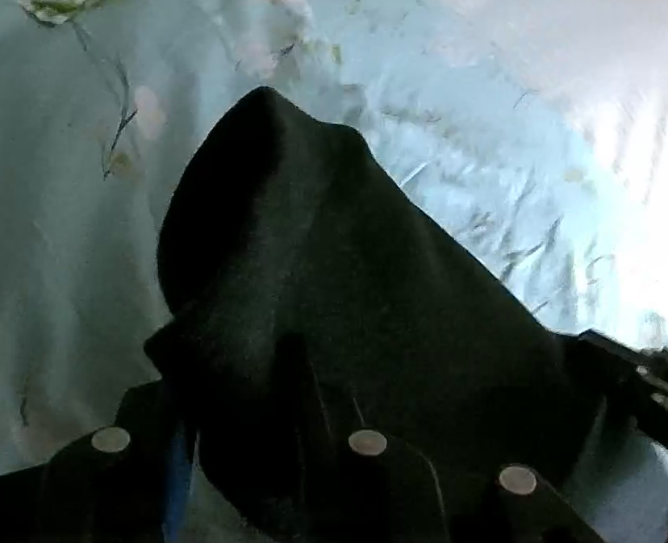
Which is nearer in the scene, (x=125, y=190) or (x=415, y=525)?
(x=415, y=525)

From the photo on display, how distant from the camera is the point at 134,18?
0.978 feet

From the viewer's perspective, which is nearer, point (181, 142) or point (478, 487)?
point (478, 487)

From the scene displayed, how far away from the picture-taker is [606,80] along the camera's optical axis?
0.627 meters

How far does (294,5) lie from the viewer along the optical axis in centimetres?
46.7

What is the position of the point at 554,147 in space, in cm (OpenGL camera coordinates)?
(31.4, 16.1, -63.1)

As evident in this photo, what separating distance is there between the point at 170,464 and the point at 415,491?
39mm

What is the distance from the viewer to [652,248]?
71.4 centimetres

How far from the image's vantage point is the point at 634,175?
0.716m

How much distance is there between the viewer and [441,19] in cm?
60.6

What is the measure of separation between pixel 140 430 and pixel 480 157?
0.503 meters

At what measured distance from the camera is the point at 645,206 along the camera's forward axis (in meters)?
0.745

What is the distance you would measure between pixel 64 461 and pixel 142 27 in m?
0.316

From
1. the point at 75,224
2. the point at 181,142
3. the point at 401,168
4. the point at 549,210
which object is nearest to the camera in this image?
the point at 75,224

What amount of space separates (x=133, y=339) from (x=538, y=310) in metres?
0.364

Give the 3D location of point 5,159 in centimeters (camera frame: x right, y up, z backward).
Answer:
(-15.3, 5.1, -19.2)

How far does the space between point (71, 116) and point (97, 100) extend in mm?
21

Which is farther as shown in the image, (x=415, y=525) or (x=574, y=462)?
(x=574, y=462)

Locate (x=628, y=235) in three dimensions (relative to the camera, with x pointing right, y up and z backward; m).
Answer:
(0.465, 0.042, -0.677)

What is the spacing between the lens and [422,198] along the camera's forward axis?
40.9cm

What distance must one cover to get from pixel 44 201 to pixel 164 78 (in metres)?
0.129

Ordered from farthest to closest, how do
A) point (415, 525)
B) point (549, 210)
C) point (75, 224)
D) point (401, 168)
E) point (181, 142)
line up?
1. point (549, 210)
2. point (401, 168)
3. point (181, 142)
4. point (75, 224)
5. point (415, 525)

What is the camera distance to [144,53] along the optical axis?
28.1 centimetres
